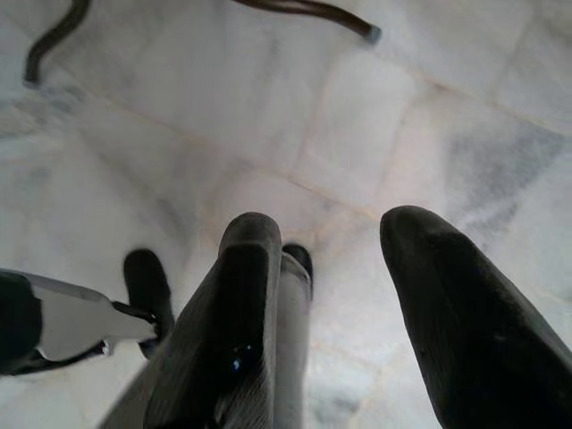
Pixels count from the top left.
In this image, is the point at (x=477, y=51) over 90 cm away from the camera? Answer yes or no.
Answer: no
For this image, determine the depth of the point at (x=476, y=83).
Answer: 62.0 cm
Need depth of the point at (x=322, y=29) from the camera.
Answer: 63.8 cm
Depth reading at the point at (x=385, y=164)?
Answer: 62.6 cm
